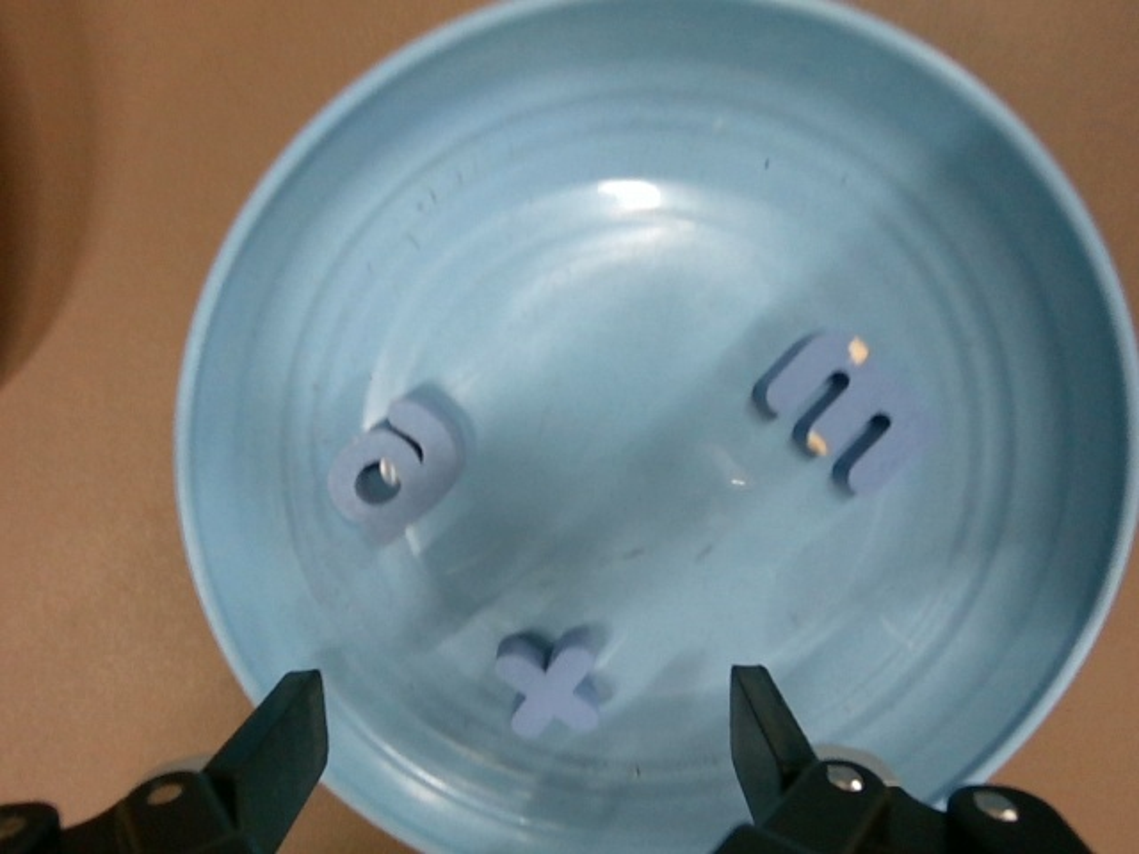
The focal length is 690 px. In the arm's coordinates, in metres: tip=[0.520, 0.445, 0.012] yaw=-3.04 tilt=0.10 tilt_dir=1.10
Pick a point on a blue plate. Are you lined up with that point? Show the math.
Blue plate: pixel (575, 214)
Where the gripper would land: (529, 670)
Offset right in the image ≈ 0.012 m
Offset up in the image ≈ 0.108 m
Image right, in the arm's axes = (cos(yaw), sin(yaw)) = (cos(-3.04), sin(-3.04)) = (-0.995, -0.101)
Image up, in the arm's axes = (-sin(yaw), cos(yaw)) = (0.101, -0.995)
Move = offset right × image right + offset up × image up = 0.012 × (-0.995, -0.101) + 0.108 × (0.101, -0.995) = (-0.001, -0.109) m
Goal = tip + move = (0.520, 0.445) + (-0.001, -0.109) = (0.519, 0.336) m
Length of the move = √((-0.001)² + (-0.109)²) = 0.109 m
Lined up (within 0.02 m)? 0.109 ≥ 0.02, so no
